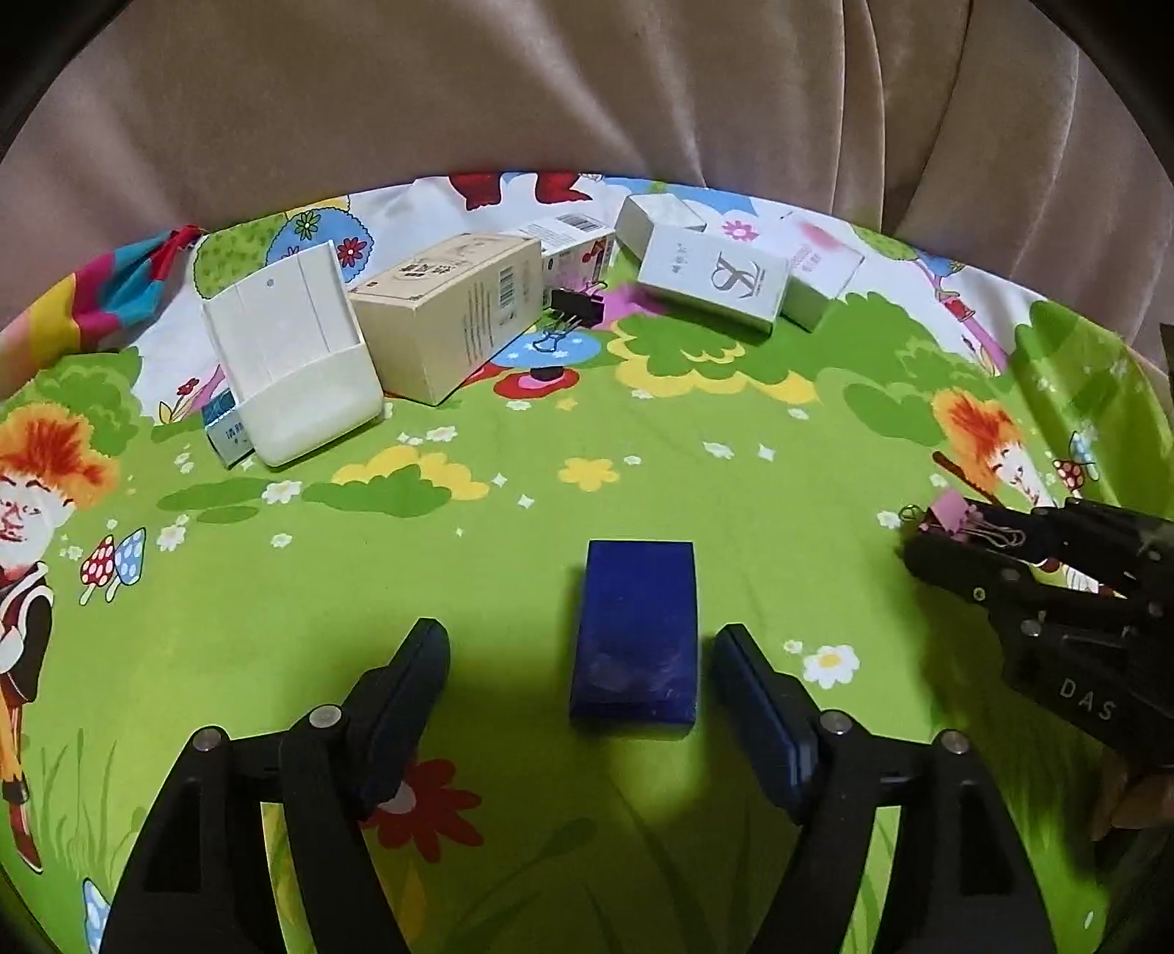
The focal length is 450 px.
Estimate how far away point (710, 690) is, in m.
0.113
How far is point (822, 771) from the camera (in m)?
0.062
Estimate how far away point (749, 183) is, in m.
0.288
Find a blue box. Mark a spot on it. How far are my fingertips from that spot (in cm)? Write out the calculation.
Where the fingertips would meet: at (578, 624), depth ≈ 13.1 cm
Blue box: at (637, 614), depth ≈ 10.6 cm
Ahead = object depth - fingertip depth = 10.6 - 13.1 = -2.5 cm
Right of the fingertips ≈ 1.4 cm
Down from the fingertips ≈ -0.9 cm
Distance = sqrt(ahead^2 + right^2 + down^2) = sqrt((-2.5)^2 + 1.4^2 + (-0.9)^2) = 3.0 cm
